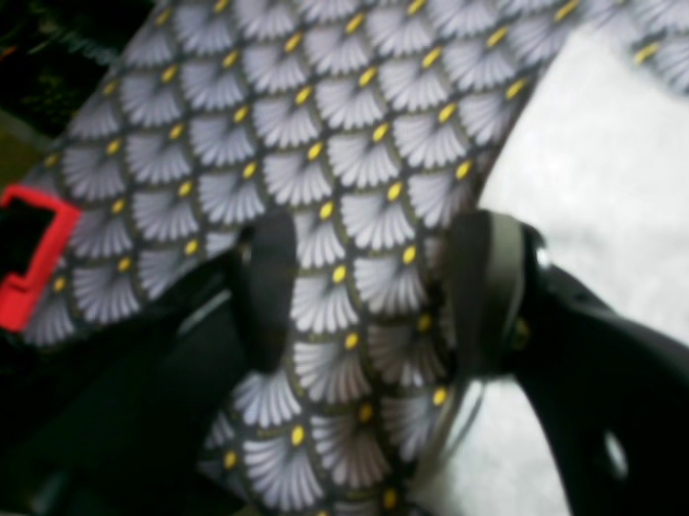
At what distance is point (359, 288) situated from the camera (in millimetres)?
151

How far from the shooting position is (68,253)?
172 millimetres

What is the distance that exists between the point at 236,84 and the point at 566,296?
0.524 feet

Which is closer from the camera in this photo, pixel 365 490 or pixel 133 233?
pixel 365 490

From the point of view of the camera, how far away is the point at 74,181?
178 millimetres

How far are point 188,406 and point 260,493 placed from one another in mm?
84

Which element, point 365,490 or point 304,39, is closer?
point 365,490

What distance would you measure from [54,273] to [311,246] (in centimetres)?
10.8

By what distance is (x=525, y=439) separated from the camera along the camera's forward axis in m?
0.132

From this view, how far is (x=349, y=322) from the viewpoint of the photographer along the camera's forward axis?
5.85 inches

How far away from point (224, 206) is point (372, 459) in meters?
0.114

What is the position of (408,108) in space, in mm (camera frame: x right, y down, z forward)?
(27, -62, 162)

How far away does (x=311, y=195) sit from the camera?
161 mm

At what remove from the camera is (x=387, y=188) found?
156 millimetres

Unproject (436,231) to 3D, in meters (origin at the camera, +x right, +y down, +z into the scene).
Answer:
(0.036, -0.010, 0.150)

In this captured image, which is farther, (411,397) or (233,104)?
(233,104)

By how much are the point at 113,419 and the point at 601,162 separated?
0.560 feet

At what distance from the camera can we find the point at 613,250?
13.9 centimetres

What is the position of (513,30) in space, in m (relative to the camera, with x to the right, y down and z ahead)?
(0.072, -0.097, 0.160)

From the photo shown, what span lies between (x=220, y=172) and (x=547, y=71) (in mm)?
142

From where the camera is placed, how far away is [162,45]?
18.5cm
